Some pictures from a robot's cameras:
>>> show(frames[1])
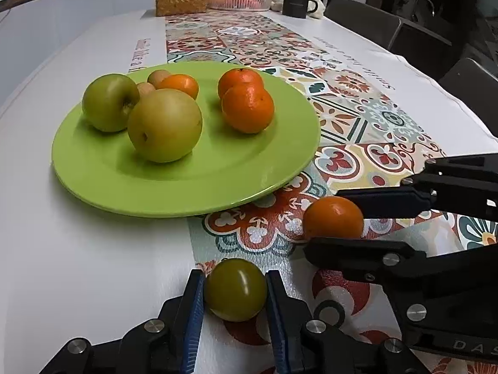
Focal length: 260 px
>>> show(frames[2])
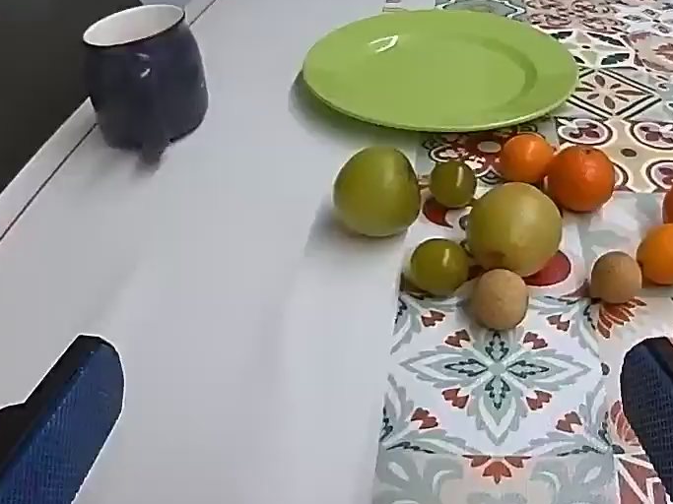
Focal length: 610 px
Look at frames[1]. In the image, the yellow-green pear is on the left.
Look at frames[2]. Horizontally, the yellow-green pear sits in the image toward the right.
